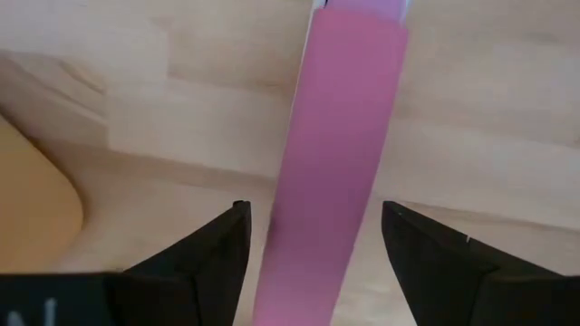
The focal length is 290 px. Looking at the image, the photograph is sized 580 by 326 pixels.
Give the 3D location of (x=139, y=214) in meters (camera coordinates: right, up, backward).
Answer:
(-0.097, -0.031, -0.184)

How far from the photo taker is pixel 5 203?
0.424 feet

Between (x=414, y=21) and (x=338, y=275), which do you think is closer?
(x=338, y=275)

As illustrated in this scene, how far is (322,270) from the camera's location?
0.348 feet

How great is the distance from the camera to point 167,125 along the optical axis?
0.164 metres

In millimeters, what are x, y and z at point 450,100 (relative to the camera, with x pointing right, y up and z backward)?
(82, 33, -150)

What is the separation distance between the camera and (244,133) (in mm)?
162

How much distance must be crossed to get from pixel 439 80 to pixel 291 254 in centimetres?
11.4

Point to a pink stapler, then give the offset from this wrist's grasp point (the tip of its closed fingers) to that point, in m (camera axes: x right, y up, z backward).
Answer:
(335,136), offset (0.004, 0.029, 0.011)

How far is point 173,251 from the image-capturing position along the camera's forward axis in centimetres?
6.8

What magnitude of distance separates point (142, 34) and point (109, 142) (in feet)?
0.212

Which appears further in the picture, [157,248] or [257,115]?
[157,248]

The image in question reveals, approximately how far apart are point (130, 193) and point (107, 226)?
0.032m

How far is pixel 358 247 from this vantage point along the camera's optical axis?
18.2cm

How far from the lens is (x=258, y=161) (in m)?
0.167

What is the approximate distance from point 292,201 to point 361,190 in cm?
2.4

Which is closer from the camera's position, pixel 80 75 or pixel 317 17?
pixel 317 17

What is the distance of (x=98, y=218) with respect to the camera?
18.7cm
